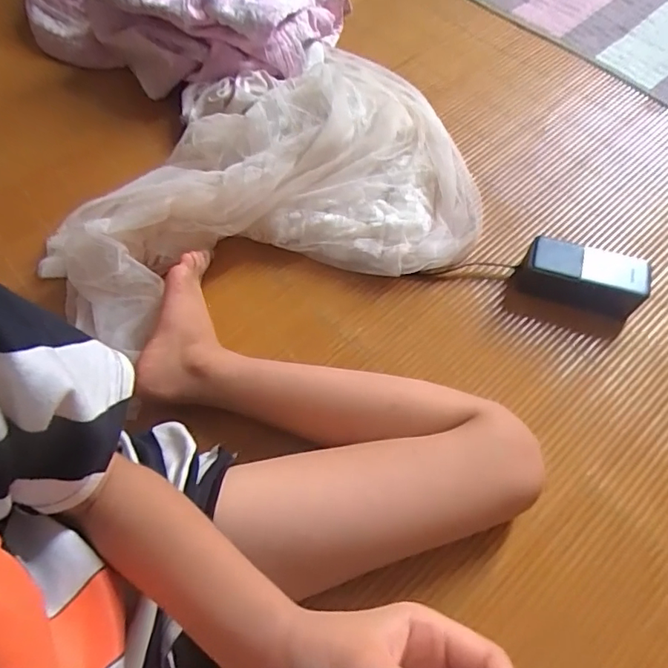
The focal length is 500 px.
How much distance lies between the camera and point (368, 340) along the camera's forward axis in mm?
570

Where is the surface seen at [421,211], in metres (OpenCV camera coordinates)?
(0.109, -0.153, 0.634)

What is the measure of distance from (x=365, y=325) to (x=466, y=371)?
12.5 centimetres

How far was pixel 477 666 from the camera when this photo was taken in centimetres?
20.0

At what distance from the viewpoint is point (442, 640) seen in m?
0.209

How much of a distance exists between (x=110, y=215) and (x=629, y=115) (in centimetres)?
77.6

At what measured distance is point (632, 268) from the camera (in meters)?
0.555

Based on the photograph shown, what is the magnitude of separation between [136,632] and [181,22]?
76.1cm

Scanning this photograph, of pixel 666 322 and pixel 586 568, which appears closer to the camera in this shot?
pixel 586 568

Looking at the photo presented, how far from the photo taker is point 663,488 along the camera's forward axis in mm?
493

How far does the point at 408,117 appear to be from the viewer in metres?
0.714

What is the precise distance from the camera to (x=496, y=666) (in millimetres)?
196

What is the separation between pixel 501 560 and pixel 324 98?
1.942ft

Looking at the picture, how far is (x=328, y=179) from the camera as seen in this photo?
61.8 centimetres

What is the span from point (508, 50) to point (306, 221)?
1.692 feet

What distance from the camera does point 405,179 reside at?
2.141 ft

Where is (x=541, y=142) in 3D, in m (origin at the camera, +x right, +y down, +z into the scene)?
(0.318, -0.294, 0.774)

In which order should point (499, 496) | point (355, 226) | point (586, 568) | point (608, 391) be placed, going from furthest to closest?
point (355, 226) → point (608, 391) → point (586, 568) → point (499, 496)

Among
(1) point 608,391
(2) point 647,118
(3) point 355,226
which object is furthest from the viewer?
(2) point 647,118

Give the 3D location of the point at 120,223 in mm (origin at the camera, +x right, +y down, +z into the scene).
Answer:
(-233, -120, 551)

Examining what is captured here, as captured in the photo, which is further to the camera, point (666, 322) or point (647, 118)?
point (647, 118)

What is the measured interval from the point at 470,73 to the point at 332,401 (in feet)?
2.230

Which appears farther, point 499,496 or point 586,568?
point 586,568
